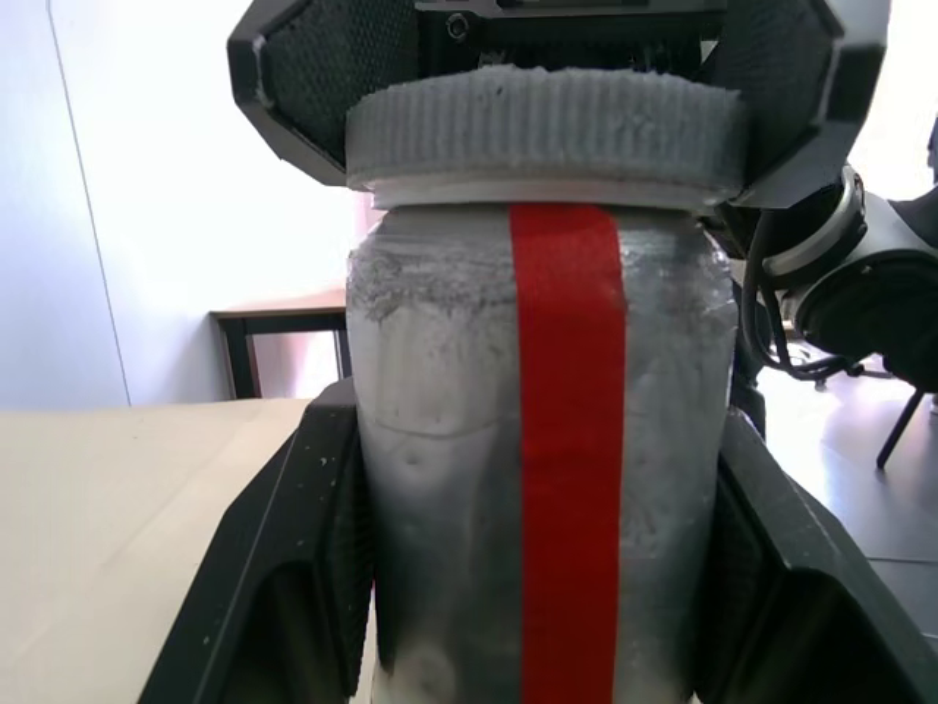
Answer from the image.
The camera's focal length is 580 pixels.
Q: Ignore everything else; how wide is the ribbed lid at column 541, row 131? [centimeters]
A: 1.2
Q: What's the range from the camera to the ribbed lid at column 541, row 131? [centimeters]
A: 5.6
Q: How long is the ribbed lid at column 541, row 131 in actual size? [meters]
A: 0.046
